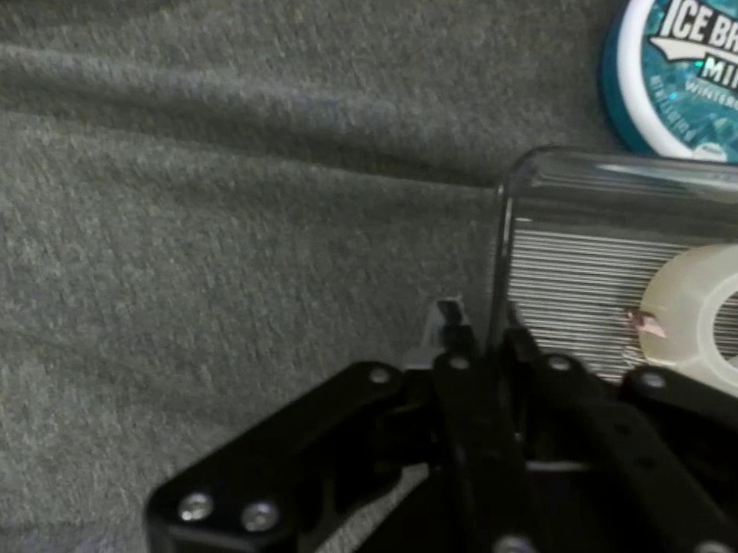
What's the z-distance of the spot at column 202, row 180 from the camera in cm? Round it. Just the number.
20
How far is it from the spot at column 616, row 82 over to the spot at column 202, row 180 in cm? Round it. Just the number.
14
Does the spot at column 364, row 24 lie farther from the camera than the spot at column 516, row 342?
yes
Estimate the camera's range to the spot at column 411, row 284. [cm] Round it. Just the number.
20
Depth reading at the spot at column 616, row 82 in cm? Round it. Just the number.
18
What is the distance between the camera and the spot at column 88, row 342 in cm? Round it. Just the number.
20
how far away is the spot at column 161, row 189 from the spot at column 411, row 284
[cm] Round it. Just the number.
9
